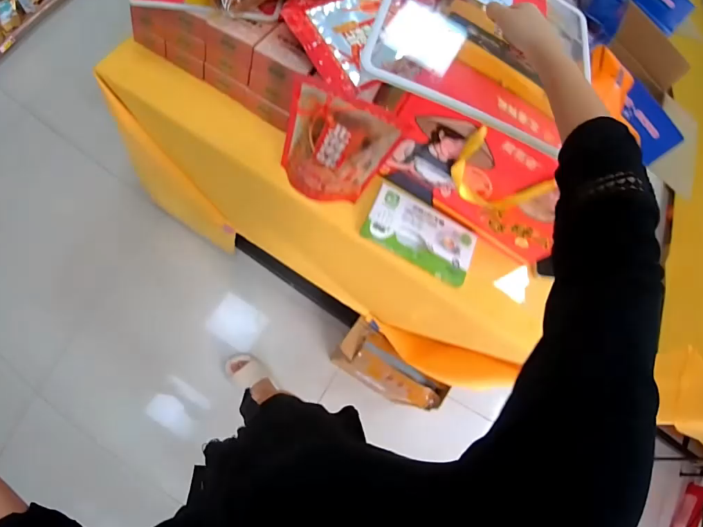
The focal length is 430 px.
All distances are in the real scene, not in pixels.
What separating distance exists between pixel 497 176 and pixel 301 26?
397 millimetres

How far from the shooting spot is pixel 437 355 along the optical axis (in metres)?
1.121

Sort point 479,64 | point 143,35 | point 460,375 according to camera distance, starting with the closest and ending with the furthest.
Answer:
point 479,64 < point 143,35 < point 460,375

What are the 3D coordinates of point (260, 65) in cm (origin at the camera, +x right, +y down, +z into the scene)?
(-14.9, -33.6, 66.1)

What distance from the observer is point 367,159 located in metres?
0.658

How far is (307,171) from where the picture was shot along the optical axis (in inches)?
27.62

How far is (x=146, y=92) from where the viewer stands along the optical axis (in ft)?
2.428

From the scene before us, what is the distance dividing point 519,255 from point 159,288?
43.54 inches

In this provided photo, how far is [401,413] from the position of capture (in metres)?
1.153

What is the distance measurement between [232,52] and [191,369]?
0.975 meters

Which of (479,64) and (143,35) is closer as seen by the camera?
(479,64)

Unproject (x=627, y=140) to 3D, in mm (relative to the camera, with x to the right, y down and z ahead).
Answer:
(249, -101, 310)

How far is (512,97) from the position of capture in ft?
1.875

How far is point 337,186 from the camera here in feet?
2.358

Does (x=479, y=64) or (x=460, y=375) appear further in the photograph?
(x=460, y=375)

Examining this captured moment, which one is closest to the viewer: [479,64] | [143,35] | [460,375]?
[479,64]

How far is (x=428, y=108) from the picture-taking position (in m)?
0.619

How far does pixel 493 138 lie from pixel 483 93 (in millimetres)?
69

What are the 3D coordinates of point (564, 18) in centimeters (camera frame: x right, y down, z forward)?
(57.0, -60.4, 86.3)

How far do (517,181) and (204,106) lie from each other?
597 mm

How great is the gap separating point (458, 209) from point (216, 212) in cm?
65.3

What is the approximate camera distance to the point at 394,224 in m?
0.763
